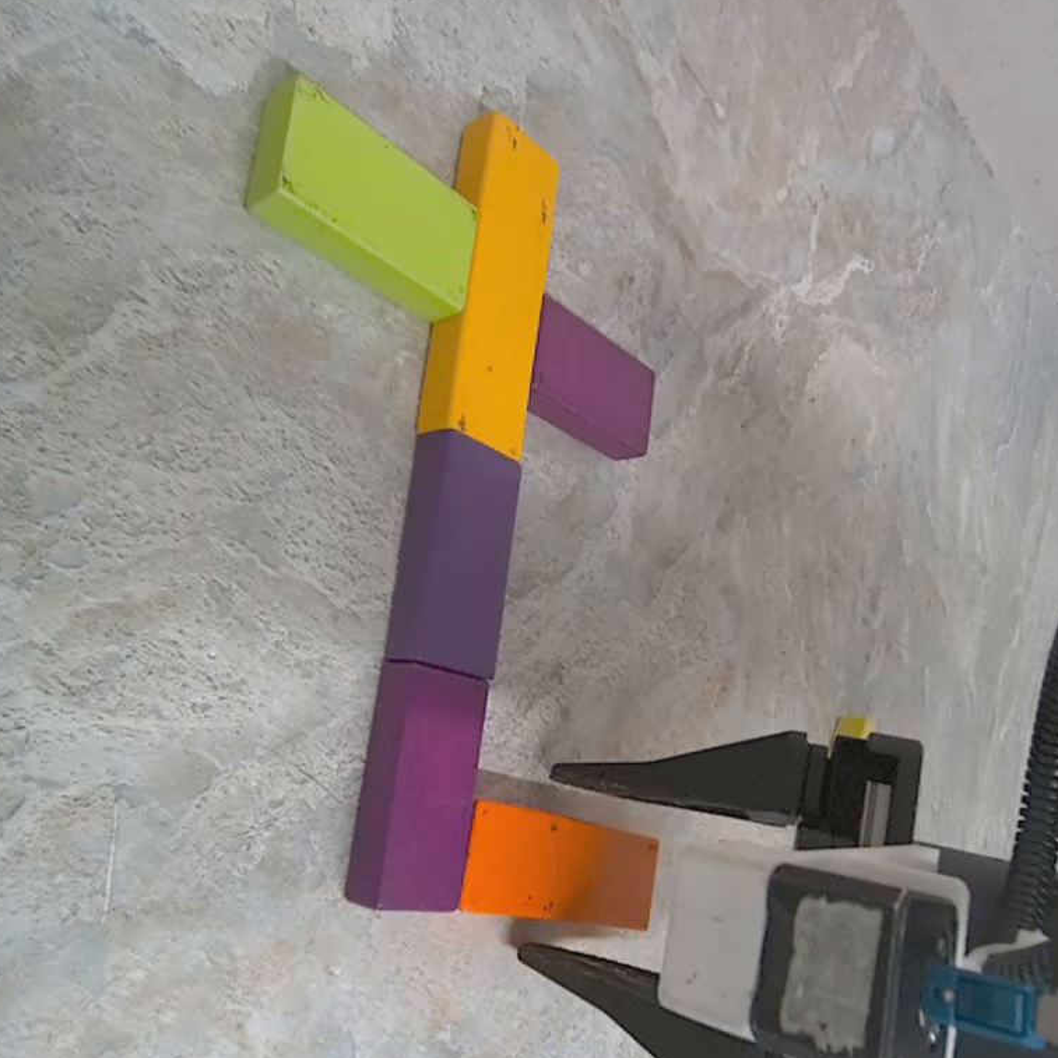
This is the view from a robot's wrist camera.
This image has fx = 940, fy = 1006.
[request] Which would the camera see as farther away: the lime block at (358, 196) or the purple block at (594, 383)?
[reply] The purple block
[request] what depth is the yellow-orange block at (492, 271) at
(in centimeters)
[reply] 26.4 centimeters
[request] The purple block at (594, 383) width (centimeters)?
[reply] 3.3 centimeters
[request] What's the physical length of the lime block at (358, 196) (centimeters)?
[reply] 6.3 centimeters
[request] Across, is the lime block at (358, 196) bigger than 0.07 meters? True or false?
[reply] False
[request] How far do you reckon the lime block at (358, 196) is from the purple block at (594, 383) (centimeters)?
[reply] 9.6 centimeters
